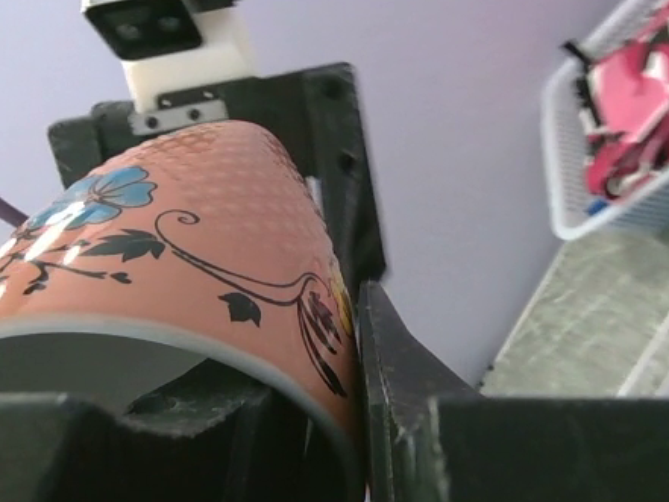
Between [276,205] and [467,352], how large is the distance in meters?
0.82

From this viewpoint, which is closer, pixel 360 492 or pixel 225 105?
pixel 360 492

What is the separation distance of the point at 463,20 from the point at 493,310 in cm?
41.0

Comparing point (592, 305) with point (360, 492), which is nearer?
point (360, 492)

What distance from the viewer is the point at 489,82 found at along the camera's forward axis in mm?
741

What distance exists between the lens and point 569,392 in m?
0.68

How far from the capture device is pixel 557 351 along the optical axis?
0.73 meters

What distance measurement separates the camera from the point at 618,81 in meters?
0.64

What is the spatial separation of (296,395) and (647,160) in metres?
0.52

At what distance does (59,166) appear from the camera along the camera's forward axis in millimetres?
258

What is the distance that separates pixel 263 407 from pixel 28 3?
72.5cm

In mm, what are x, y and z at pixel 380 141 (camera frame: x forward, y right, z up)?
(757, 59, 140)

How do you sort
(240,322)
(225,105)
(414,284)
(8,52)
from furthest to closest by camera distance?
(414,284)
(8,52)
(225,105)
(240,322)

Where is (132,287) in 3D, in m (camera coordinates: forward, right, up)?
(0.085, -0.028, -0.005)

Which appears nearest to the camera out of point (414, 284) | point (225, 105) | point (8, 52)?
point (225, 105)

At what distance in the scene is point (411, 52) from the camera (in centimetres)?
71.6

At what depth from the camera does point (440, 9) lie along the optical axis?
0.70 meters

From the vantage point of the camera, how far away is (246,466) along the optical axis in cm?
6.4

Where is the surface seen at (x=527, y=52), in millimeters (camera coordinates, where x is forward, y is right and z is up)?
(730, 244, 251)

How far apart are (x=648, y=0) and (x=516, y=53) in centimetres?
15.8

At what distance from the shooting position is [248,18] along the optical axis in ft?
2.24

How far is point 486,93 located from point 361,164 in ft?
1.81

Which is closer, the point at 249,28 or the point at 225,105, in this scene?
the point at 225,105
